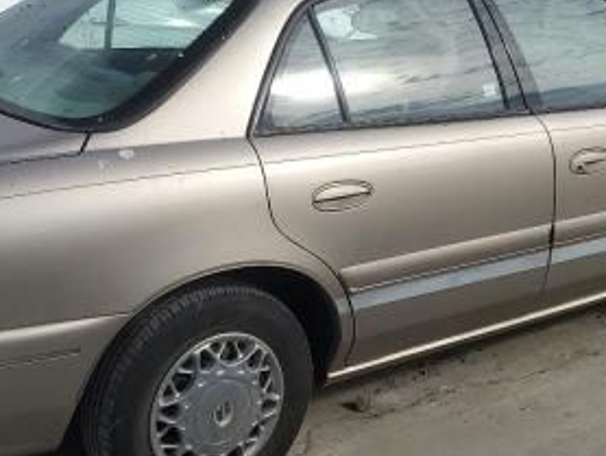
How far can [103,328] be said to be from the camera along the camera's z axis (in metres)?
3.11

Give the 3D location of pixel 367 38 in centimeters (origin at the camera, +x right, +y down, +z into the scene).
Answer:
(20, -59, 376)

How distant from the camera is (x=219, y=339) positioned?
3325mm

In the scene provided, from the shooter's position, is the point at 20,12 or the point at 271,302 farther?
the point at 20,12

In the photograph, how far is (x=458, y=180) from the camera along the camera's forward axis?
12.4 feet

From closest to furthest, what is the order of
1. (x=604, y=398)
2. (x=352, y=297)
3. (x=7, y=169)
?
(x=7, y=169)
(x=352, y=297)
(x=604, y=398)

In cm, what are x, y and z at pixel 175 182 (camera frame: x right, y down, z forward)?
(-34, -12, 319)

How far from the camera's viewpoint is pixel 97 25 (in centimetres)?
389

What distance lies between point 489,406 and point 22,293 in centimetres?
184

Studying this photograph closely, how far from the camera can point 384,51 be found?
3.79 metres

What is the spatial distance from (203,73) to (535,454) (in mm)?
1597

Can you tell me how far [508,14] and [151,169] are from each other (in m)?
1.55

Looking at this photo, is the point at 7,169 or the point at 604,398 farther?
the point at 604,398

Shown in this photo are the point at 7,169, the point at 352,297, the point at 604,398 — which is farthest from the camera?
the point at 604,398

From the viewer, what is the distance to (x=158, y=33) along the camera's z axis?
367 cm

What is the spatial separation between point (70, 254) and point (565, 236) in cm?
183

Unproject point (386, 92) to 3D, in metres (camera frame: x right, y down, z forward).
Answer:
(0.26, -0.42, 3.73)

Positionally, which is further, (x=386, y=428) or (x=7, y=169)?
(x=386, y=428)

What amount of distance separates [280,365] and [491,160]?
97 cm

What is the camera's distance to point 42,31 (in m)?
3.99

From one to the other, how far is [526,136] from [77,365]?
1694mm

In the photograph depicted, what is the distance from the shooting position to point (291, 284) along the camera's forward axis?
11.6 ft

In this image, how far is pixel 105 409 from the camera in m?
3.19
